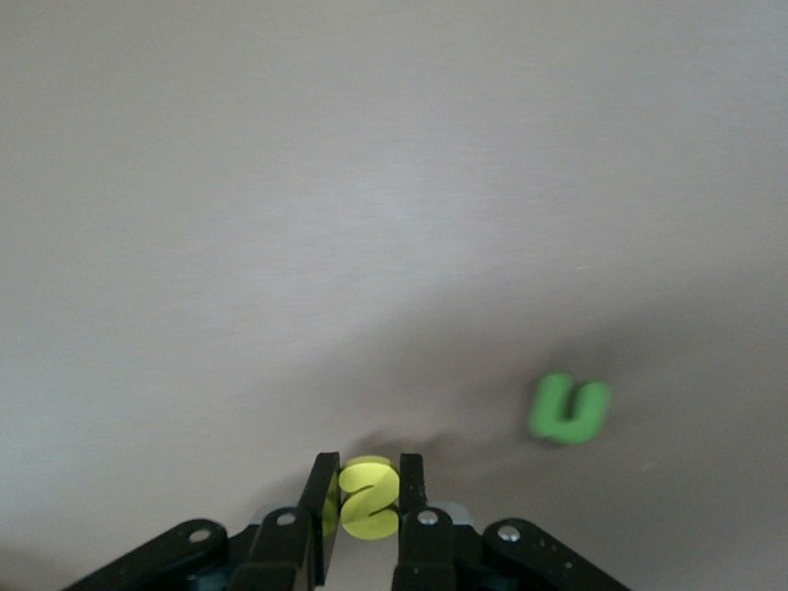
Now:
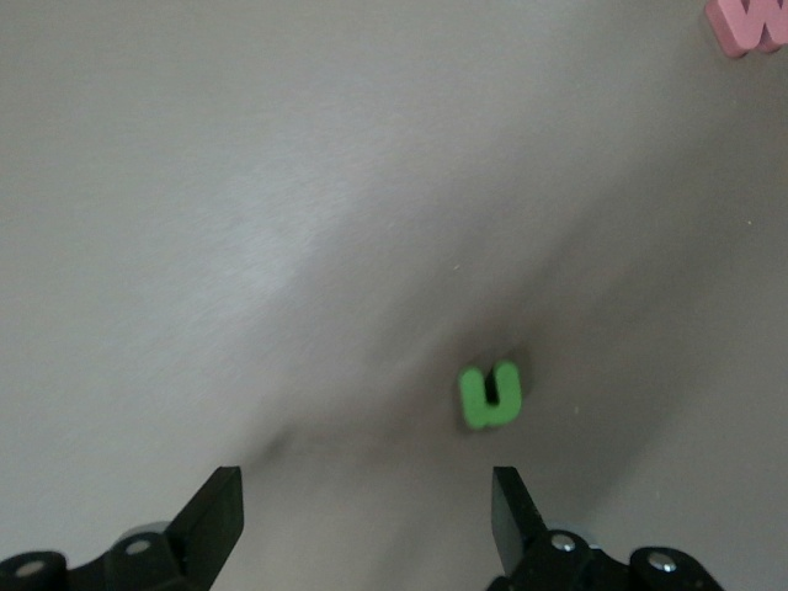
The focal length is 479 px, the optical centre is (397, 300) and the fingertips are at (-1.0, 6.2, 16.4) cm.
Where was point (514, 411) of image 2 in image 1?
[584, 435]
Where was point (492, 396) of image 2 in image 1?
[567, 411]
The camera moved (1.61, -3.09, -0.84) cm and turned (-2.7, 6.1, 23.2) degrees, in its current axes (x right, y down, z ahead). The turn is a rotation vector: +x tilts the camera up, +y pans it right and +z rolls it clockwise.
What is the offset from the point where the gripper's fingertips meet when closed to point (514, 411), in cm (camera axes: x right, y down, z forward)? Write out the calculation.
Same point in image 1: (584, 435)
Lens distortion: small
Corrected for the turn = (584, 435) rotated by (2.7, -6.1, -23.2) degrees = (559, 336)
Shift in y = 336 - 411 = -75 px
Pixels from centre = 336 - 300 = 36 px
Depth = (focal length × move down - pixels from centre × move ahead) / shift = (479 × (-3.09) - 36 × (-0.84)) / (-75) = (-1480.11 - (-30.24)) / (-75) = -1449.87 / (-75) = 19.3 cm
Right of the camera = (x - centre x) × depth / focal length = (514 - 397) × 19.3 / 479 = 4.7 cm
Down from the camera = (y - centre y) × depth / focal length = (411 - 300) × 19.3 / 479 = 4.5 cm
Offset = (right, down, depth) - fingertips = (4.7, 4.5, 19.3) - (-1.0, 6.2, 16.4) = (5.7, -1.7, 2.9) cm
Between the fingers? no
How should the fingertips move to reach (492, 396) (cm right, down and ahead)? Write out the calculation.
Same point in image 1: (567, 411)
Lens distortion: small
Corrected for the turn = (567, 411) rotated by (2.7, -6.1, -23.2) degrees = (536, 322)
Shift in y = 322 - 396 = -74 px
Pixels from centre = 322 - 300 = 22 px
Depth = (focal length × move down - pixels from centre × move ahead) / shift = (479 × (-3.09) - 22 × (-0.84)) / (-74) = (-1480.11 - (-18.48)) / (-74) = -1461.63 / (-74) = 19.8 cm
Right of the camera = (x - centre x) × depth / focal length = (492 - 397) × 19.8 / 479 = 3.9 cm
Down from the camera = (y - centre y) × depth / focal length = (396 - 300) × 19.8 / 479 = 4.0 cm
Offset = (right, down, depth) - fingertips = (3.9, 4.0, 19.8) - (-1.0, 6.2, 16.4) = (4.9, -2.2, 3.4) cm
Between the fingers? no
